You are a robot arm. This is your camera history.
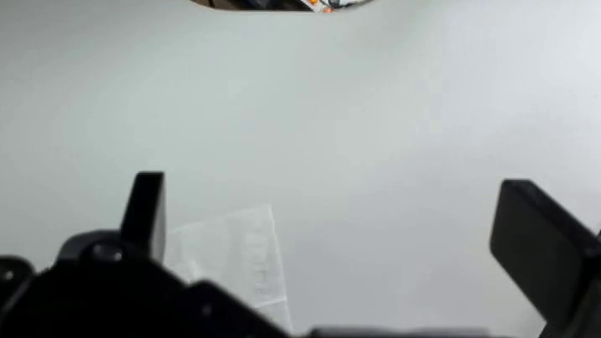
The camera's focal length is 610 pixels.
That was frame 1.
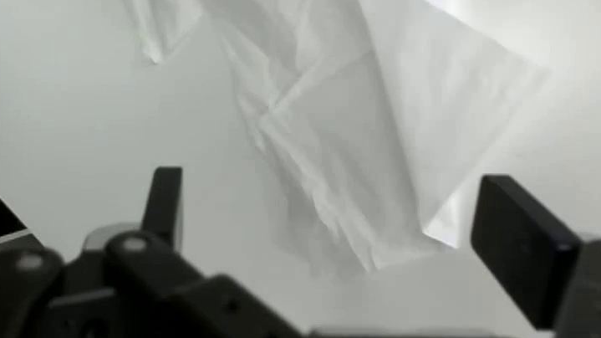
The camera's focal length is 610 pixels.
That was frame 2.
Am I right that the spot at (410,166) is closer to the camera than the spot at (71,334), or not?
No
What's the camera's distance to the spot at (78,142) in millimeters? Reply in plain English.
Seen from the camera, the spot at (78,142) lies at a depth of 503 mm.
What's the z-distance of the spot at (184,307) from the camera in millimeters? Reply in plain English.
The camera sees the spot at (184,307) at a depth of 92 mm.
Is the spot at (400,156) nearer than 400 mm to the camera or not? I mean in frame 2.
Yes
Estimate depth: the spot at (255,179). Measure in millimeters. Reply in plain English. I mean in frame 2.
Looking through the camera, the spot at (255,179) is about 384 mm away.
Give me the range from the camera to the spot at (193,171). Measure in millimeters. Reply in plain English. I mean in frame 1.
Measured from the camera, the spot at (193,171) is 576 mm away.
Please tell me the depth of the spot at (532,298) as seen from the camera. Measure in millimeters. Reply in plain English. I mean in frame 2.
The distance from the camera to the spot at (532,298) comes out to 144 mm.
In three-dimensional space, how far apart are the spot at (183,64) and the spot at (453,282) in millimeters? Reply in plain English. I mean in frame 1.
Straight-line distance, the spot at (183,64) to the spot at (453,282): 375 mm.
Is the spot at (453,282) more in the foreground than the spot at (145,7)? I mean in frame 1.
No
